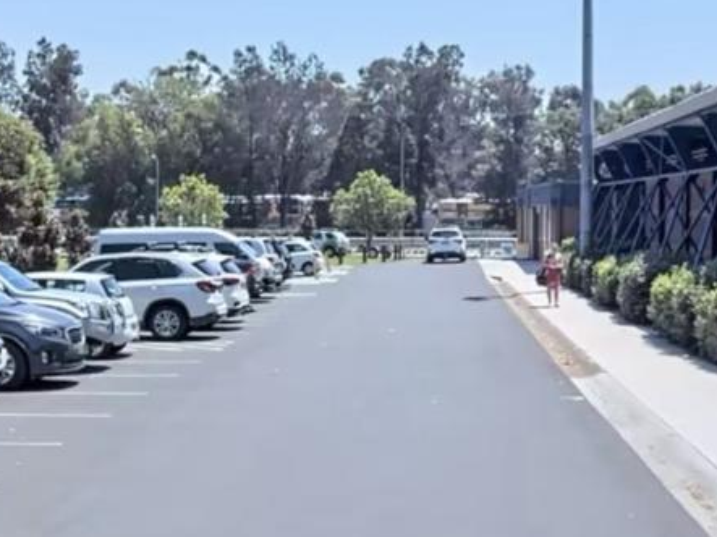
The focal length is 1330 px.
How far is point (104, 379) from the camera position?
59.7ft

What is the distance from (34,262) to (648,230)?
808 inches

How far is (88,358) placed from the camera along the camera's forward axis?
2000 centimetres

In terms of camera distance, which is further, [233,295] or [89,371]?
[233,295]

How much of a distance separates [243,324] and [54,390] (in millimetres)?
12252

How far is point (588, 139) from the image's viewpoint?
37.6 metres

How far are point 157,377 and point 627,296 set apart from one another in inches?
510

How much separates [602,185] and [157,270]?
991 inches

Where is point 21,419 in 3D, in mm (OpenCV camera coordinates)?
(-3605, 1622, 14154)

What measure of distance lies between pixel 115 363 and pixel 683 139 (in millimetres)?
16260

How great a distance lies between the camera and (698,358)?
67.0ft

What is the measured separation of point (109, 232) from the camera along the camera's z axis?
30.9 m

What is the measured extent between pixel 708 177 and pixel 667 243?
2.20 meters

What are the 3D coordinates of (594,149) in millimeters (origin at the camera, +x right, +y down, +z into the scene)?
(7700, -3883, 43916)

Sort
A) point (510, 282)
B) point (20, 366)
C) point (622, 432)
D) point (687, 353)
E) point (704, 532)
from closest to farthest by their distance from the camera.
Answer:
point (704, 532) < point (622, 432) < point (20, 366) < point (687, 353) < point (510, 282)

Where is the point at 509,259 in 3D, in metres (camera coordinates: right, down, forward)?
(8.69, -0.52, 77.68)

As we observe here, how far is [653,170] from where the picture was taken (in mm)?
37185

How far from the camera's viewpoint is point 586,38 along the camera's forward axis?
37298 millimetres

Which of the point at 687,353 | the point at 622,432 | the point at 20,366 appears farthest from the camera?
the point at 687,353

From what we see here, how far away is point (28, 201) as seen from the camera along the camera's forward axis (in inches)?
1829

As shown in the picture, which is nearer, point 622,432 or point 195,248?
point 622,432

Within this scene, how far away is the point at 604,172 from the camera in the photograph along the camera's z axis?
154 ft

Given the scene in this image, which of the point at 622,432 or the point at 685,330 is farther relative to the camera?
the point at 685,330
